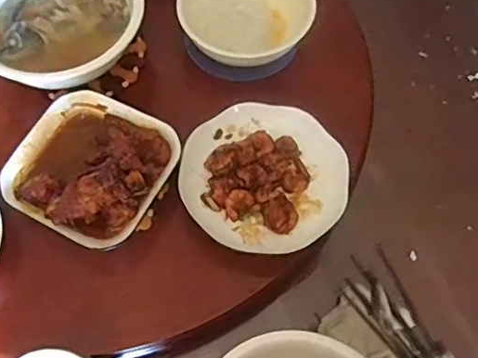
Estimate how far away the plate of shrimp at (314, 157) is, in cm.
64.7
